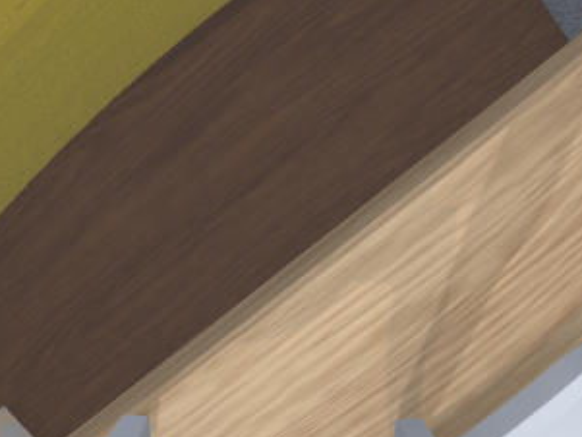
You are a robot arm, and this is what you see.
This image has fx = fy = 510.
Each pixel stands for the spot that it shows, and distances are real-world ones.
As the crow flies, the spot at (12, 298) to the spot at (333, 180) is 29 inches.
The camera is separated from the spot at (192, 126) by 38 inches.
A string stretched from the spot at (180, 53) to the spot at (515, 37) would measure 27 inches.
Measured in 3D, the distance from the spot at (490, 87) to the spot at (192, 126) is 24 inches.
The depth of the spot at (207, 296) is 40 inches.
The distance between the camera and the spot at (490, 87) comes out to 38 inches.
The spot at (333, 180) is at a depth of 39 inches.
